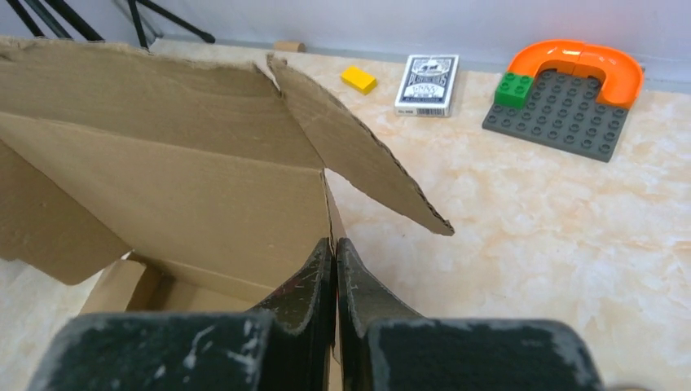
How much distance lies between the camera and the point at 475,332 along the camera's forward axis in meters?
0.03

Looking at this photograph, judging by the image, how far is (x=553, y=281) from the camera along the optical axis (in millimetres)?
308

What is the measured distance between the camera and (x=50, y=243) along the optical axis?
0.883ft

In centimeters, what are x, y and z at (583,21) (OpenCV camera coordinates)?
(25.6, -19.0, 37.6)

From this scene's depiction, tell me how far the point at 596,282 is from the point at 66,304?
58.8cm

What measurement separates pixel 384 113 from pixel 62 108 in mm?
351

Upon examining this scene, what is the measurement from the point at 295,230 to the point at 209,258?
128mm

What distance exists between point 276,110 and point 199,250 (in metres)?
0.19

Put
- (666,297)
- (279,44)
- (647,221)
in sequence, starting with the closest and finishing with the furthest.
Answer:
1. (666,297)
2. (647,221)
3. (279,44)

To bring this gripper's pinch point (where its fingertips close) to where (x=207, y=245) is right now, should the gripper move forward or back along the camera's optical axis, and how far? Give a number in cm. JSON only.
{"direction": "forward", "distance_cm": 10.8}

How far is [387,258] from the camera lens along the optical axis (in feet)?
1.18

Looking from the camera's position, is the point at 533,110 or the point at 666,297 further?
the point at 533,110

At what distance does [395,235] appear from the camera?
0.37 metres

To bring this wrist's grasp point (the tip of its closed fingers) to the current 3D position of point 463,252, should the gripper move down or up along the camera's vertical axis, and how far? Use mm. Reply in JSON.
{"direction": "down", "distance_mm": 32}

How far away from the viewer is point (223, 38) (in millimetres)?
682

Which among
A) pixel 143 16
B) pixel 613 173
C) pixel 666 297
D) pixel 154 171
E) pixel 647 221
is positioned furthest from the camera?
pixel 143 16

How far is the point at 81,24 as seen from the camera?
483 millimetres

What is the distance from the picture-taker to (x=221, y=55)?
2.049 feet

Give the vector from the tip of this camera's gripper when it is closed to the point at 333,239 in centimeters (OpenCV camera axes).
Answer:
(-0.1, -0.2, 0.3)

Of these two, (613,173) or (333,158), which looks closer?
(333,158)

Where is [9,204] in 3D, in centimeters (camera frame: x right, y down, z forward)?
(-23.1, 0.4, 23.9)

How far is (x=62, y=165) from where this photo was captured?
222 mm

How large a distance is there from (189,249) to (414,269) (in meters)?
0.20

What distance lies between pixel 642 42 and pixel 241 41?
0.60 m

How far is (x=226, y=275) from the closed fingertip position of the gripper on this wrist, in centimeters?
18.9

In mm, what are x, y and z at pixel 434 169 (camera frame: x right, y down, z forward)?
(100, -31, 395)

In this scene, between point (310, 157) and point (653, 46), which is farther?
point (653, 46)
